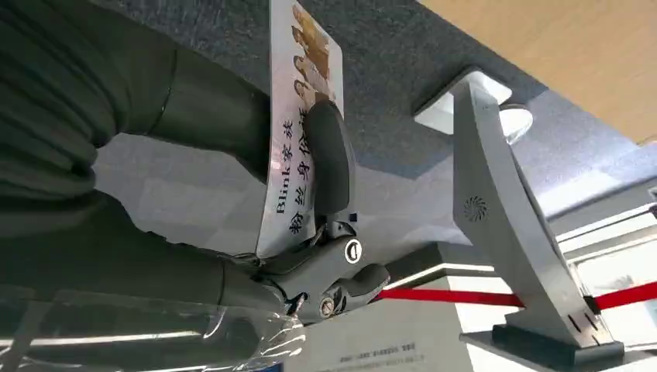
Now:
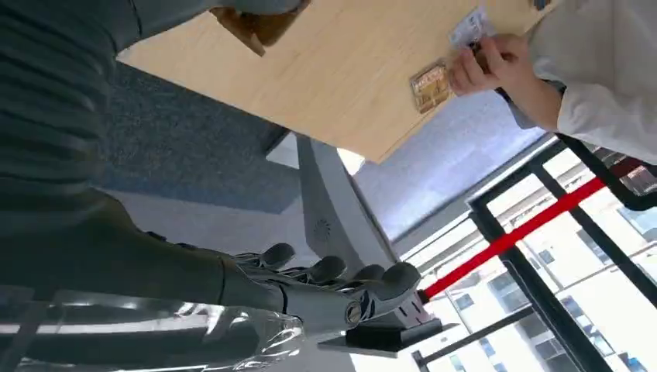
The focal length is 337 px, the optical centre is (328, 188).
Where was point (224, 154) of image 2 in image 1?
[371, 112]
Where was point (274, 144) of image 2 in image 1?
[426, 104]
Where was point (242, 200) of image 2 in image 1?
[379, 161]
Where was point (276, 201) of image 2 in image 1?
[414, 165]
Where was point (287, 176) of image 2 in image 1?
[431, 140]
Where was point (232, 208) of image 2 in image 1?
[368, 168]
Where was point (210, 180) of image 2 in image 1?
[352, 137]
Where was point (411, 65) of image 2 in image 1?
out of view
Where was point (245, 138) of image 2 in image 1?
[396, 95]
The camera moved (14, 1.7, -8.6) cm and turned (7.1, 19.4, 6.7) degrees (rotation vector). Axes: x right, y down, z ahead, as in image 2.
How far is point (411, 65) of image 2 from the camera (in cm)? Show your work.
Same point in image 1: out of view, so can't triangulate
Estimated depth ≈ 46.7 cm
